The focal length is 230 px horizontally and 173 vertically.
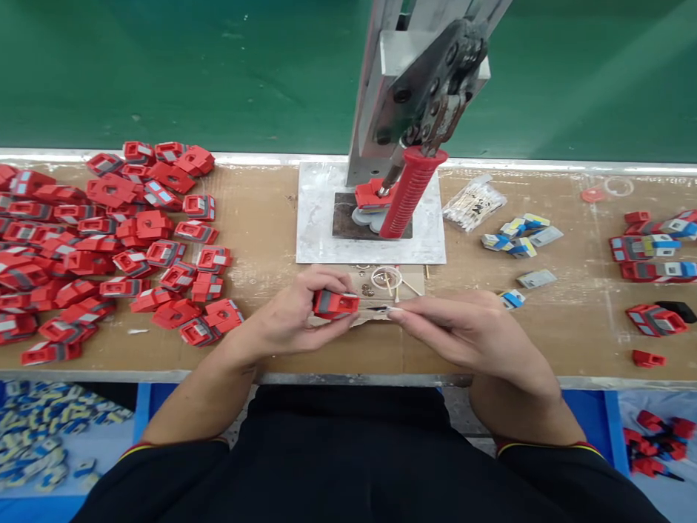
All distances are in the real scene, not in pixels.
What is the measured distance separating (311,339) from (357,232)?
0.171m

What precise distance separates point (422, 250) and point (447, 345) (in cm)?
18.0

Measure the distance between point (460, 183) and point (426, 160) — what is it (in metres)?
0.269

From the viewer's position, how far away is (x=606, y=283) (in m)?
0.362

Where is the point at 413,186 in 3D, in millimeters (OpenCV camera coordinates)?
(41, -62, 150)

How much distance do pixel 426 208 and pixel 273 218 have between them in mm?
215

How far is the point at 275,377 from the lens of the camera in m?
0.297

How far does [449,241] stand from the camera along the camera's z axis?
1.132 ft

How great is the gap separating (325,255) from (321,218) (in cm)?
7.0

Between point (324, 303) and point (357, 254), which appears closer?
point (324, 303)

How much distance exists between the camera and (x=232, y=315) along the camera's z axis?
0.276 meters

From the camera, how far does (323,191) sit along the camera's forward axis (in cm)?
32.3

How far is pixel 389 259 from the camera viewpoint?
31.3cm

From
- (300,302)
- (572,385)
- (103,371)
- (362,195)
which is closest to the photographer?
(300,302)

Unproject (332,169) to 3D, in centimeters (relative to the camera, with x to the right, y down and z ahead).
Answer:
(-2.4, -17.4, 33.1)

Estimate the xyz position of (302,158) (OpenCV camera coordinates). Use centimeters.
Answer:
(-7.1, -20.6, 34.8)

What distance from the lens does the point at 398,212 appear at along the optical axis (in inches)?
6.71

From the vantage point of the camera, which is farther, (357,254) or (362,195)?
(357,254)

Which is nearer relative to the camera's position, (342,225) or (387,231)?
(387,231)

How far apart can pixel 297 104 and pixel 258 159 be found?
0.474ft

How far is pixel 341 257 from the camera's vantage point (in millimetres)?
306

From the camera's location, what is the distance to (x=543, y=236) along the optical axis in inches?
13.21

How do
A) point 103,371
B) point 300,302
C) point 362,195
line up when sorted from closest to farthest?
point 300,302
point 362,195
point 103,371
